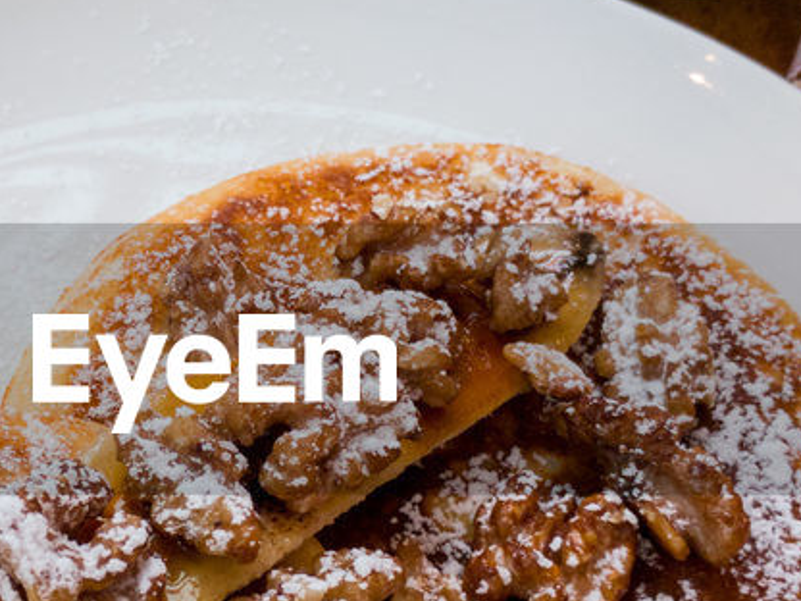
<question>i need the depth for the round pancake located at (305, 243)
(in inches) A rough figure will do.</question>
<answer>The distance between the lens and the round pancake located at (305, 243) is 12 in.</answer>
